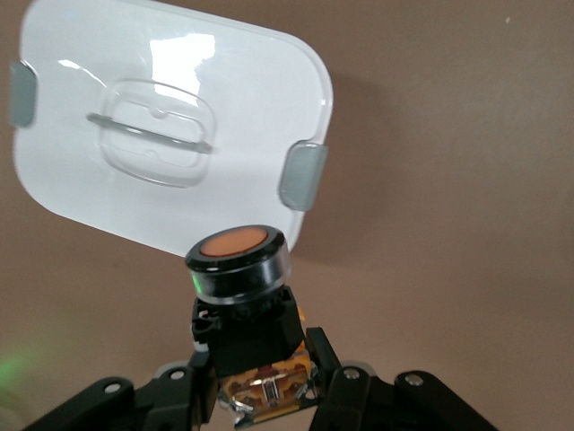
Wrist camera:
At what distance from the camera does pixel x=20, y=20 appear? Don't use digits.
twenty inches
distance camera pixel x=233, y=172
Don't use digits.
fourteen inches
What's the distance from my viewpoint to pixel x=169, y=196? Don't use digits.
fourteen inches
